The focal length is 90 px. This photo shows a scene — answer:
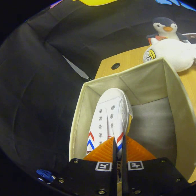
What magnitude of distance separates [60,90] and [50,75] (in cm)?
16.8

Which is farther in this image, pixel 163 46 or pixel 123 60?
pixel 123 60

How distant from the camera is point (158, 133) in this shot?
19.8cm

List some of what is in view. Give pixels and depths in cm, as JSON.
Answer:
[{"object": "white shoe", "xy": [109, 114], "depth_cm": 15.7}, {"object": "plush penguin", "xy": [169, 43], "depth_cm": 17.8}, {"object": "open beige fabric storage box", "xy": [181, 109], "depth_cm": 9.8}]

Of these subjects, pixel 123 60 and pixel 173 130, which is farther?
pixel 123 60

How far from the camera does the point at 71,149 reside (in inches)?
6.24

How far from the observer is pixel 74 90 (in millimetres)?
807

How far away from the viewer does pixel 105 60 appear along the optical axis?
0.658m

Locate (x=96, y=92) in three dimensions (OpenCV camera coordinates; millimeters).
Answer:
(-5, -16, 252)

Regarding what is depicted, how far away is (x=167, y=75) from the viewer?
0.134 metres

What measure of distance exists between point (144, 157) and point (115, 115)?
87 millimetres

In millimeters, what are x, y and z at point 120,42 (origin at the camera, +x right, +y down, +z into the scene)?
(124, -432, 514)

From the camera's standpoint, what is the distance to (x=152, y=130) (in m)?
0.213

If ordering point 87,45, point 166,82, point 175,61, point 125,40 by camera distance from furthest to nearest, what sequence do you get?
point 87,45 > point 125,40 > point 175,61 > point 166,82

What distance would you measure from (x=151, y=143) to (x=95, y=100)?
20.8 cm

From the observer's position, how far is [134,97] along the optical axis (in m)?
0.243

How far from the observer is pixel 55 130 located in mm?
631

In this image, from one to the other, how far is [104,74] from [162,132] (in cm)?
45.8
